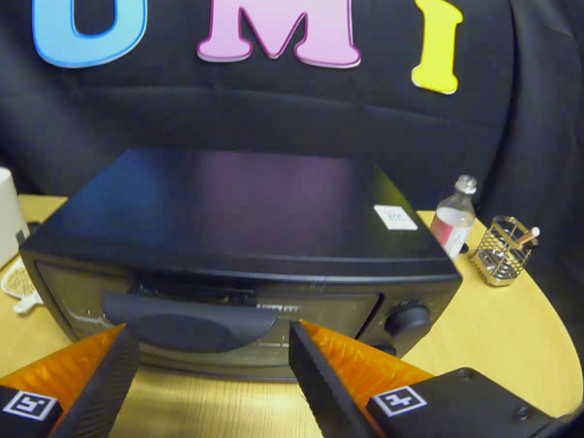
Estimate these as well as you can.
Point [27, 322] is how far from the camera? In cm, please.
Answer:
About 27 centimeters.
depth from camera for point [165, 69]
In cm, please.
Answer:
Its depth is about 59 centimeters.
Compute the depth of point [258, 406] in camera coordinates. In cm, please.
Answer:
About 26 centimeters.
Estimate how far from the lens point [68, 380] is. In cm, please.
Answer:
Somewhere near 8 centimeters.
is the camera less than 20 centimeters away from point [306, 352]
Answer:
Yep.
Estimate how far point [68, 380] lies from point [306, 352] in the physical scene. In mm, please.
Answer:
My estimate is 93 millimeters.
